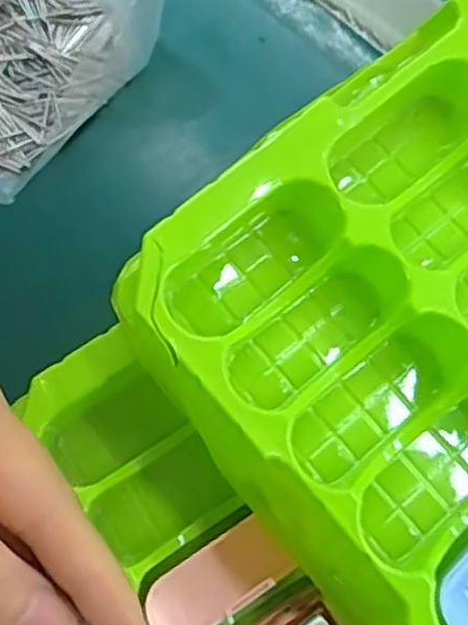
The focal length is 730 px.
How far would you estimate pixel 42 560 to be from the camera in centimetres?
16.7

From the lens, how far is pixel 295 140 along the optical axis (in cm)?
26.2

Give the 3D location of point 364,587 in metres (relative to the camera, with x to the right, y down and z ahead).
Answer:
(0.039, 0.084, 0.235)

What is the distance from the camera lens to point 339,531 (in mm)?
229

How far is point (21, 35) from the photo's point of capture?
33.0 centimetres

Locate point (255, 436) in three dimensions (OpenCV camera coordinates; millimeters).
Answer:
(6, 39, 233)

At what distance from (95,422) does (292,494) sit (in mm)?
85

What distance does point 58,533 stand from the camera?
6.62 inches

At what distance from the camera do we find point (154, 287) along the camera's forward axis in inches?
9.60

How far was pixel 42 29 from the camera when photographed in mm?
334

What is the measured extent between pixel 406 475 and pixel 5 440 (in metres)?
0.15

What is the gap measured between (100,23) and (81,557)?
0.25 metres

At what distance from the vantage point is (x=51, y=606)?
169mm

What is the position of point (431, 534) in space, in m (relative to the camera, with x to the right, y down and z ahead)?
(0.064, 0.073, 0.254)

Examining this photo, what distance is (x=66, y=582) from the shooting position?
0.549 ft

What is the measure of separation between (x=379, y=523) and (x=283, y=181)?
120 millimetres
